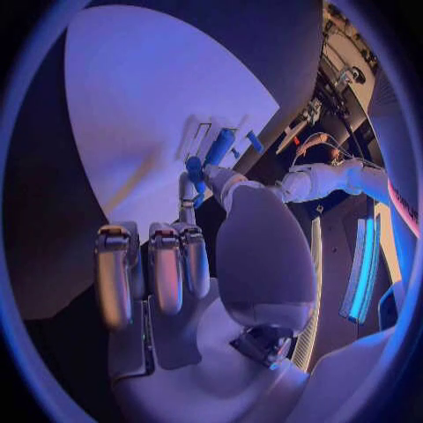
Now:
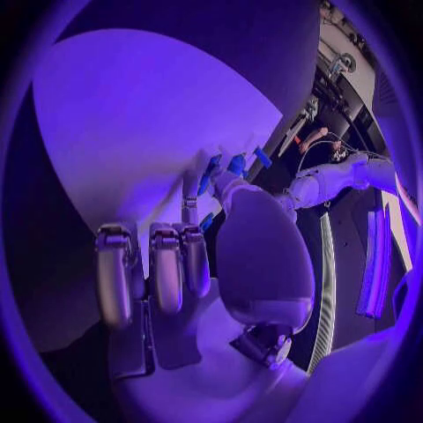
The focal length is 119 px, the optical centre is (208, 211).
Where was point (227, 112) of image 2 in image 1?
[220, 86]
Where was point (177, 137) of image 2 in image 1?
[171, 98]
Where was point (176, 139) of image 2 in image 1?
[170, 100]
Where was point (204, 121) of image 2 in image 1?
[197, 89]
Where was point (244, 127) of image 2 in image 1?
[237, 105]
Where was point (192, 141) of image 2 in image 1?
[185, 105]
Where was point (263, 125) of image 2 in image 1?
[257, 110]
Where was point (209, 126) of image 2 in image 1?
[201, 95]
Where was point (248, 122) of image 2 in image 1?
[241, 102]
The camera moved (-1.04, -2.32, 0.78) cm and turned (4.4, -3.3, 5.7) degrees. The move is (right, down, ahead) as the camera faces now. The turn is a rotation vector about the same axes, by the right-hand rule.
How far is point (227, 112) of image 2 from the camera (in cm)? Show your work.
Same point in image 1: (220, 86)
Lens distortion: too large to triangulate
Depth ≈ 10.0 cm
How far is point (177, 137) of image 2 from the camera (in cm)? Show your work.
Same point in image 1: (171, 98)
Lens distortion: too large to triangulate
Depth ≈ 8.2 cm
